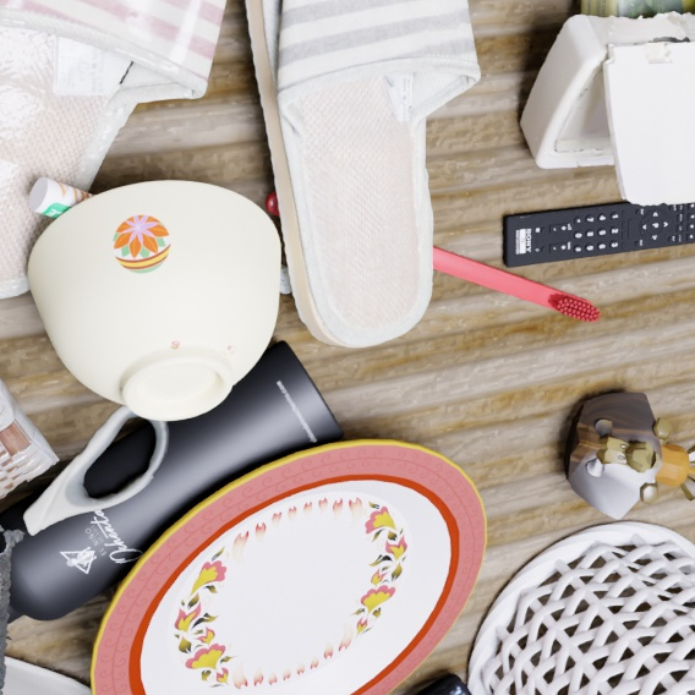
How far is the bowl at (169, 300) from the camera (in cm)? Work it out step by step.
Edges: (26, 273), (281, 272)
True size ≈ 11.8 cm
Size in pixels = sqrt((281 - 26)^2 + (273 - 272)^2) = 255 px
Focal length ≈ 1120 px
Distance = focal length * true size / size in pixels = 1120 * 11.8 / 255 = 51.8 cm
